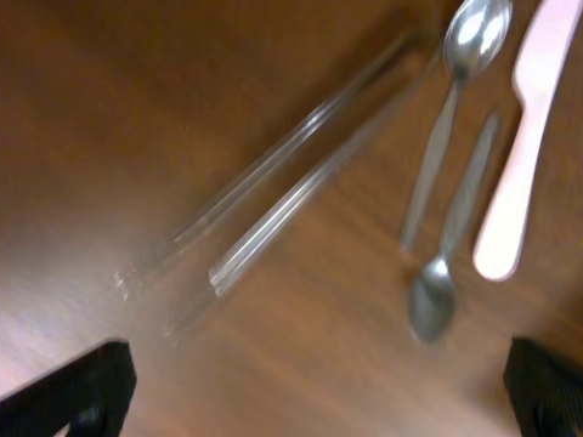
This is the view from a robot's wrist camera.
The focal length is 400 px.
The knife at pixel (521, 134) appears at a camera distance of 20.6cm.
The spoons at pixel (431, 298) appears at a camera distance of 22.5cm.
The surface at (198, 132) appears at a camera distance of 24.5cm.
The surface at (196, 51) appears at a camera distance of 24.0cm.
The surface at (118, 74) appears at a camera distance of 25.2cm.
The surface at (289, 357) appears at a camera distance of 24.7cm.
